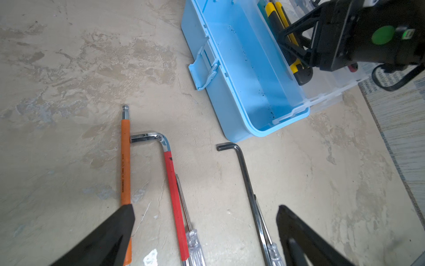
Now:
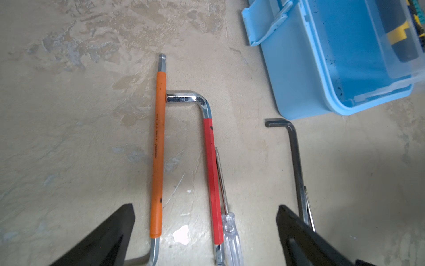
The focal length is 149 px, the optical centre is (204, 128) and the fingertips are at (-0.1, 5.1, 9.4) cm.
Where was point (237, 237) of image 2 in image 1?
[200, 250]
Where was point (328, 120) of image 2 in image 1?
[266, 138]
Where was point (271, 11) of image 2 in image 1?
[206, 68]
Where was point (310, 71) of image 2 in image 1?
[236, 108]
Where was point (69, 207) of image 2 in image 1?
[39, 253]
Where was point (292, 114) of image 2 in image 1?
[235, 138]
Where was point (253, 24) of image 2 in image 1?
[198, 74]
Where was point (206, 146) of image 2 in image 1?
[168, 174]
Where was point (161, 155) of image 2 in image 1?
[128, 189]
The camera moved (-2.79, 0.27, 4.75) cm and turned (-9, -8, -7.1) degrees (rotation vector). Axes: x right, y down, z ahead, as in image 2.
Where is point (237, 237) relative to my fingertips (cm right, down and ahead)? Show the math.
Match in image 1: (200, 250)
Lens distortion: small
With the camera's turn undone = (200, 250) rotated by (9, 8, 7.1) degrees = (208, 215)
Disparity in x = 208 − 237 = -29 px
Pixels from centre = 208 − 204 = 4 px
Depth = (focal length × move right − pixels from centre × move ahead) / disparity = (149 × (-2.79) − 4 × 4.75) / (-29) = (-415.71 − 19) / (-29) = -434.71 / (-29) = 15.0 cm
Right of the camera ≈ 3.4 cm
Down from the camera ≈ 10.3 cm
Offset = (right, down, depth) − fingertips = (3.4, 10.3, 15.0) − (-0.1, 5.1, 9.4) = (3.5, 5.2, 5.6) cm
If I closed now, would that point be between the fingertips? no
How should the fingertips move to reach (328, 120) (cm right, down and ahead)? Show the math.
Match in image 1: (266, 138)
Lens distortion: small
With the camera's turn undone = (266, 138) rotated by (9, 8, 7.1) degrees = (291, 124)
Disparity in x = 291 − 328 = -37 px
Pixels from centre = 291 − 204 = 87 px
Depth = (focal length × move right − pixels from centre × move ahead) / disparity = (149 × (-2.79) − 87 × 4.75) / (-37) = (-415.71 − 413.25) / (-37) = -828.96 / (-37) = 22.4 cm
Right of the camera ≈ 18.9 cm
Down from the camera ≈ -1.2 cm
Offset = (right, down, depth) − fingertips = (18.9, -1.2, 22.4) − (-0.1, 5.1, 9.4) = (19.0, -6.3, 13.0) cm
If I closed now, would that point be between the fingertips? no
